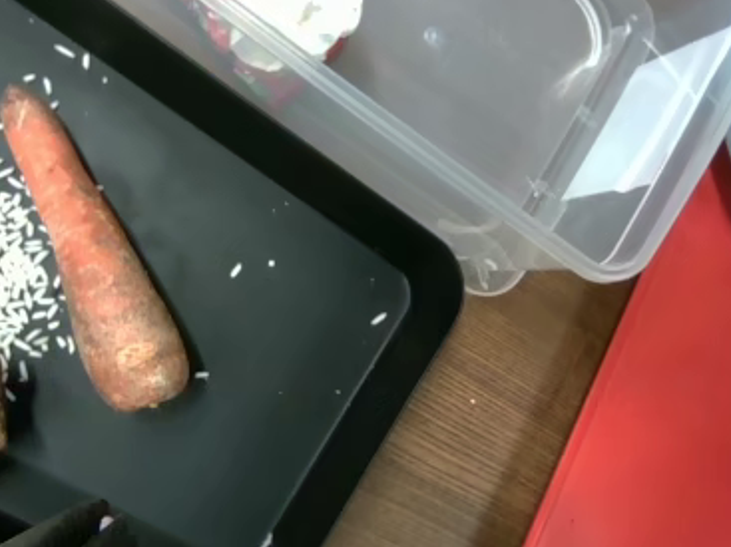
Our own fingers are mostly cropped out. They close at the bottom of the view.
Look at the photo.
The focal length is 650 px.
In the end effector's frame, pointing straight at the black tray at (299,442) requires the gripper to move down.
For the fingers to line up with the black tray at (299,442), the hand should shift 6.0 cm left.
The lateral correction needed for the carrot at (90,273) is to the left.
